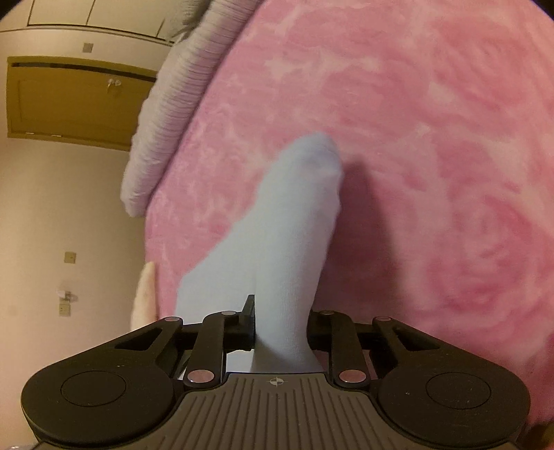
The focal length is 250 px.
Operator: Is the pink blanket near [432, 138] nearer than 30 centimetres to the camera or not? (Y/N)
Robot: Y
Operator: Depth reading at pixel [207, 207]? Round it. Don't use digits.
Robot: Forty-six centimetres
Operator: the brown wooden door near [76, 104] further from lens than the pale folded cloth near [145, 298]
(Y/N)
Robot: Y
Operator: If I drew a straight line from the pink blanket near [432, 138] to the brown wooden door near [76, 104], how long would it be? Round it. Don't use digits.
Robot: Two hundred forty centimetres
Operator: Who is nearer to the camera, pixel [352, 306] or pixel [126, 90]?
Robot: Pixel [352, 306]
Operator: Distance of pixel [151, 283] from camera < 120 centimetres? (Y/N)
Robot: Y
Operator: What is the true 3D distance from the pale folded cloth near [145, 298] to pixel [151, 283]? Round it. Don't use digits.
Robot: Five centimetres
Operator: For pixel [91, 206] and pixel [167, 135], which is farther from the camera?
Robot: Pixel [91, 206]
